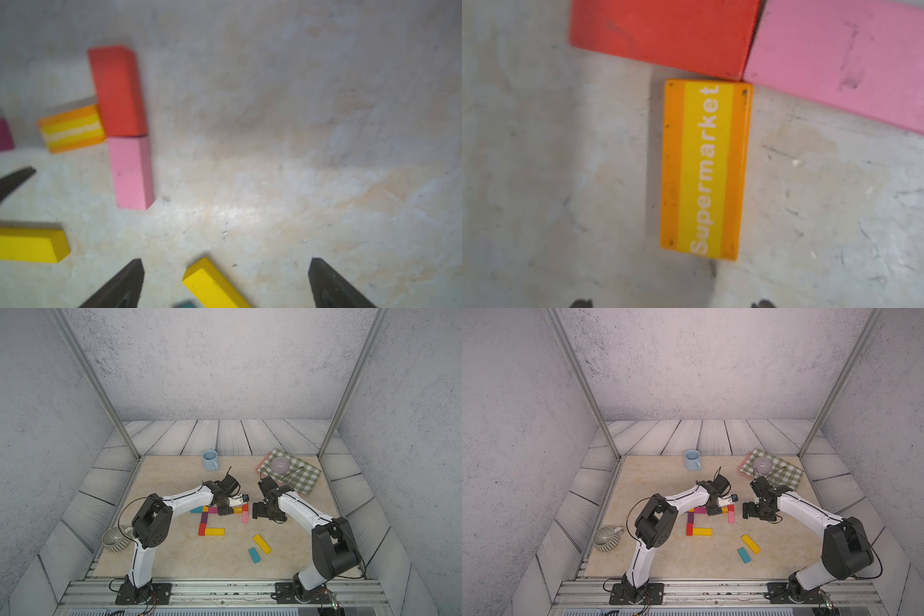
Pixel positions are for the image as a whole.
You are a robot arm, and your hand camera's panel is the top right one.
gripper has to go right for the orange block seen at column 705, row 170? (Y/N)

Y

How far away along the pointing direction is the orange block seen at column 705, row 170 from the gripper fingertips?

1.7 centimeters

